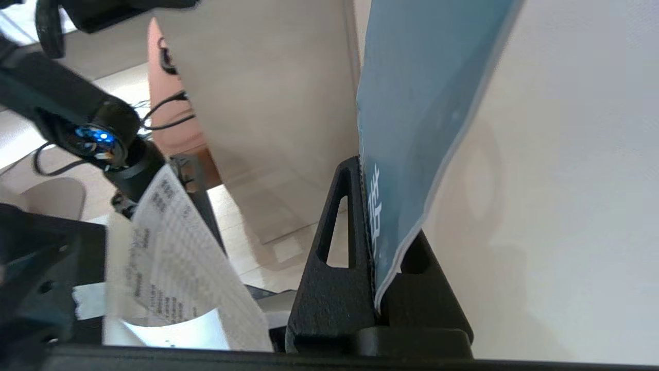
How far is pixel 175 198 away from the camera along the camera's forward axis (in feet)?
1.01

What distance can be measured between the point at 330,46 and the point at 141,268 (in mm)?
648

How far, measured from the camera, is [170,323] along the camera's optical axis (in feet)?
0.79

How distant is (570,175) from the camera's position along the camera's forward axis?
0.770 feet

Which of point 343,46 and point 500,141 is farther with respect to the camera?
point 343,46

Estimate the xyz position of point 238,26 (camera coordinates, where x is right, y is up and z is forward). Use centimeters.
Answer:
(-17.4, 31.5, 65.2)

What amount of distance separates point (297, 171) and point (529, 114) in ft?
2.47

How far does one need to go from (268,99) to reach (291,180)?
10.59 inches

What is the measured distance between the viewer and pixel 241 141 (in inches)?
32.44

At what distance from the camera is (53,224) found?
0.21 m

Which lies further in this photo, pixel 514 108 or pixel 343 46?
pixel 343 46

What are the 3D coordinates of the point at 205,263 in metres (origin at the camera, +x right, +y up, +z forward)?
(-0.126, -0.080, 0.346)

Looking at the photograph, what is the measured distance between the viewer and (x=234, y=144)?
0.82 meters

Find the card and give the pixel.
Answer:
[412, 102]

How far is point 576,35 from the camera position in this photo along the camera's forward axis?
0.19m

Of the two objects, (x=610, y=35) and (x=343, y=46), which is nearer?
(x=610, y=35)

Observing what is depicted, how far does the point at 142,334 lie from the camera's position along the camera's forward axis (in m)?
0.20

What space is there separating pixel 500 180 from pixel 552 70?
0.12 metres
